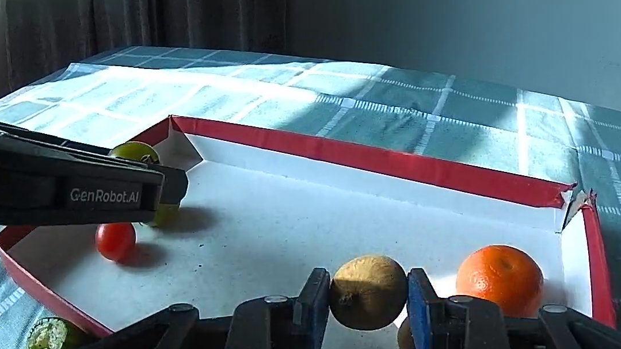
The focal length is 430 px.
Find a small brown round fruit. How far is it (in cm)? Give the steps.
Pixel: (370, 284)
Endpoints: (368, 255), (368, 330)
Size in the image = 330 - 255 = 75 px
Physical size ≈ 2.4 cm
Distance = focal length * physical size / size in the image = 430 * 2.4 / 75 = 13.8 cm
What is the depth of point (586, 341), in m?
0.077
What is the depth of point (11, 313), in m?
0.176
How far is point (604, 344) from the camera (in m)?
0.072
